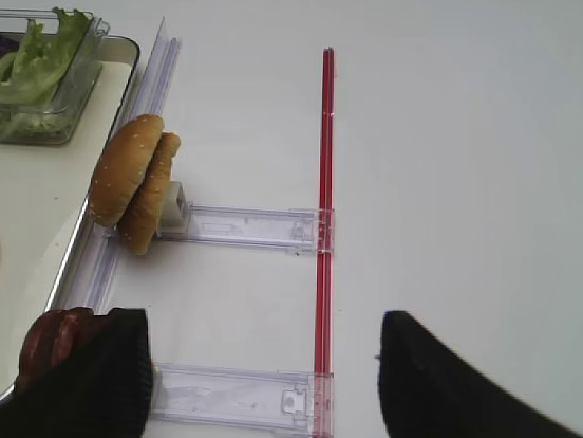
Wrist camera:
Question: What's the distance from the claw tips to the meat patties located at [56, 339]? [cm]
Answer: About 21.1 centimeters from the meat patties located at [56, 339].

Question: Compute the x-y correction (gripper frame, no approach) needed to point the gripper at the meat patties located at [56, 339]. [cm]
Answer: The sideways and vertical offset from the gripper's axis to the meat patties located at [56, 339] is 11.6 centimeters to the left and 10.1 centimeters down.

